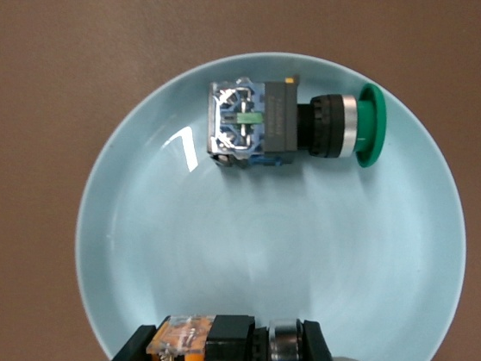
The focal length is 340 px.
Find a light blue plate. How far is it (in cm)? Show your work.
Location: (347, 247)
Opposite edges: (83, 194), (464, 229)
Apparent size = √((464 − 83)² + (229 − 194)²) = 383 px
Real size ≈ 18.1 cm
Depth = focal length × real size / apparent size = 340 × 18.1 / 383 = 16.1 cm
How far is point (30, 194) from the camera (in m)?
0.174
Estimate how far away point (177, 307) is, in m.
0.172
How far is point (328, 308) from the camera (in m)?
0.174
